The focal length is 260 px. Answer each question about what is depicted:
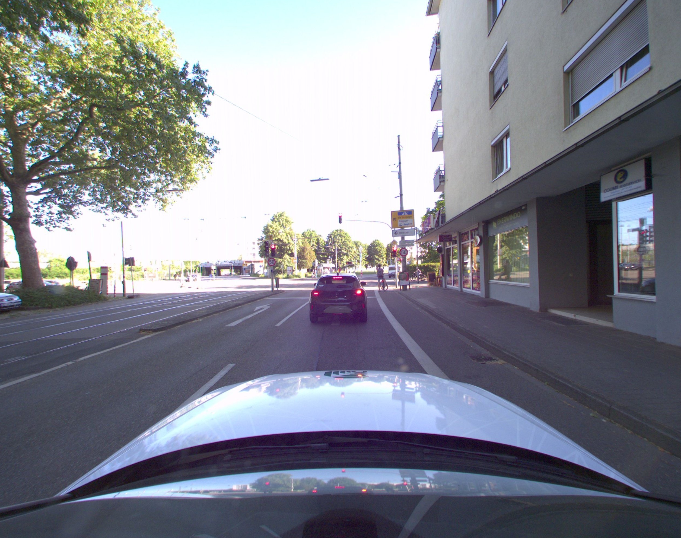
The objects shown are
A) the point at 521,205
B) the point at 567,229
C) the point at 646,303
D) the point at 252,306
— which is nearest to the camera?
the point at 646,303

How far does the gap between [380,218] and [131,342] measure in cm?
1502

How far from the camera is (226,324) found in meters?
7.77

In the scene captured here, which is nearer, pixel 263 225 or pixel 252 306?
pixel 252 306

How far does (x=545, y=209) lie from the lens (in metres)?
7.30

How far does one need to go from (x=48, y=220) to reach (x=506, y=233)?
92.2 ft

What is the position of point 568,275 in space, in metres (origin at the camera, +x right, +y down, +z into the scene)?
(6.33, 0.19, 7.25)

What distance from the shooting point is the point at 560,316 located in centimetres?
654

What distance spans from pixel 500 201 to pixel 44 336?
12.6 meters

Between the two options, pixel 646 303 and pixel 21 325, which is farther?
pixel 21 325

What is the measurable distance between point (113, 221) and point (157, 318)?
18.0 meters

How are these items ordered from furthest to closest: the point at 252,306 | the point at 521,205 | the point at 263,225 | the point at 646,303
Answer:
the point at 263,225, the point at 252,306, the point at 521,205, the point at 646,303

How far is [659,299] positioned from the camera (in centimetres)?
425

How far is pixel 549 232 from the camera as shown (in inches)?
287

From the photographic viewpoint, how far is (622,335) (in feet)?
15.4

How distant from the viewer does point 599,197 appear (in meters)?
5.29

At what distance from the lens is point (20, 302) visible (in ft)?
41.3

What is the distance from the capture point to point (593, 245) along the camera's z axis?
7.39 metres

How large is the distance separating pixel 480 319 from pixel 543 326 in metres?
1.37

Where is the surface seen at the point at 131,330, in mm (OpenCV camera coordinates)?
(-5566, 1630, 7037)

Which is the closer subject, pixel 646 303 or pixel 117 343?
pixel 646 303

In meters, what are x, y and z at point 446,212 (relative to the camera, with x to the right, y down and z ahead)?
(6.39, -3.35, 15.78)

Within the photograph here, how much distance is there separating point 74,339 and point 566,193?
13.0 metres
